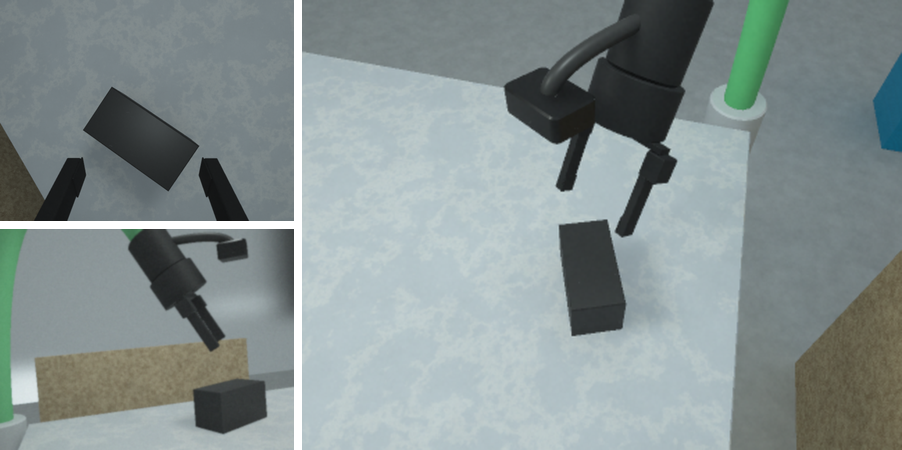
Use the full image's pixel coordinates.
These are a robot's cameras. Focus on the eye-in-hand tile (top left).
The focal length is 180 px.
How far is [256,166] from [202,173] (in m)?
0.16

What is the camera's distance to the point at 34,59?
27.0cm

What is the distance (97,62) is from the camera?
0.857ft

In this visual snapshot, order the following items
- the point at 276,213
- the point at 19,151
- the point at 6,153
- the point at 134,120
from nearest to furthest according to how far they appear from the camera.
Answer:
the point at 134,120
the point at 276,213
the point at 19,151
the point at 6,153

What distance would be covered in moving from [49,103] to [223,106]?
0.24 meters

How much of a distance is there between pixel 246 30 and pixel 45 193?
1.167ft

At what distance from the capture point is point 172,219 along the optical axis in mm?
245

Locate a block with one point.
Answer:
[141,138]

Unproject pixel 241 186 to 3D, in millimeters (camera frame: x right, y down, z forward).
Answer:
(122, 98, 238)

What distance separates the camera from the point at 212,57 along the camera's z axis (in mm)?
247

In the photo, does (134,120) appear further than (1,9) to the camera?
No

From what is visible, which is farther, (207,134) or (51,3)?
(51,3)

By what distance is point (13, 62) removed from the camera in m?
0.27

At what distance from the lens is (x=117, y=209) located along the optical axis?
0.826 feet

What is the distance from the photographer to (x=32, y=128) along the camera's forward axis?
10.50 inches

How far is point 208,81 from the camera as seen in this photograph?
24.6cm

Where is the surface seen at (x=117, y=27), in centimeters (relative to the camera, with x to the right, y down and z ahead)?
(-4.3, -11.7, 26.1)

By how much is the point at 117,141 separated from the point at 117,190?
9.8cm
